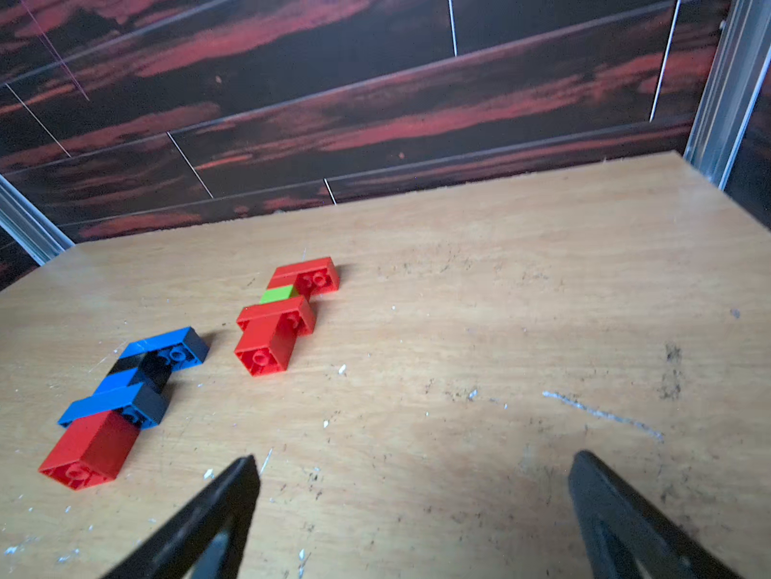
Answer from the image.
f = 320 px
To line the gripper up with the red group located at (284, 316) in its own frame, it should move 112 mm to the left and 65 mm down.
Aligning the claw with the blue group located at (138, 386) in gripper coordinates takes 221 mm to the left and 98 mm down.
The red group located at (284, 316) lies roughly 228 mm from the fingertips.
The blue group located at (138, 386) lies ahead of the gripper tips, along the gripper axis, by 139 mm.
